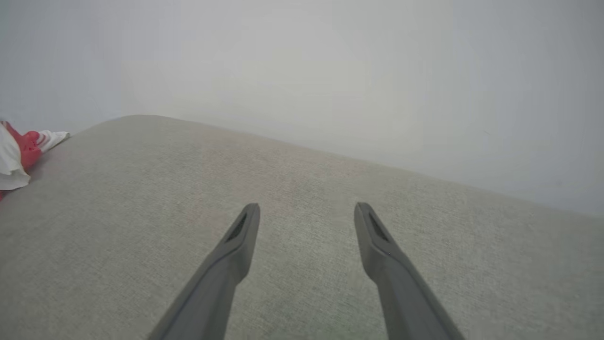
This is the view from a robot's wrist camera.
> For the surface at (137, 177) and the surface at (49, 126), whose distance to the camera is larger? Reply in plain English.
the surface at (49, 126)
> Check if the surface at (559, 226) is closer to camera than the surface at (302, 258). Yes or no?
No
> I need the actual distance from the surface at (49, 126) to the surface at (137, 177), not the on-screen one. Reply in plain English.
approx 72.3 cm
